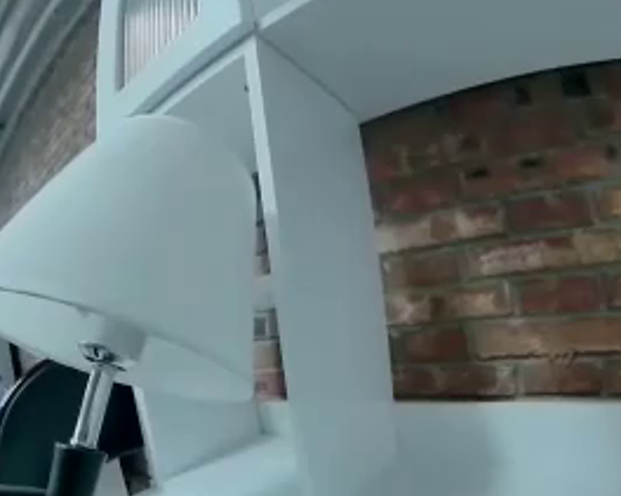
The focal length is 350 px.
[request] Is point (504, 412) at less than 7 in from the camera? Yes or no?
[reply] No
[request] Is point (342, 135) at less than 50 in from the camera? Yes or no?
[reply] Yes
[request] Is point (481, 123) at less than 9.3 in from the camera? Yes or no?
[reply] No
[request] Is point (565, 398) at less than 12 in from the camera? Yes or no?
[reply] No
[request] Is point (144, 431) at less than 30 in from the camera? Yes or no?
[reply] Yes
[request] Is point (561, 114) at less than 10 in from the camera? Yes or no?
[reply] No
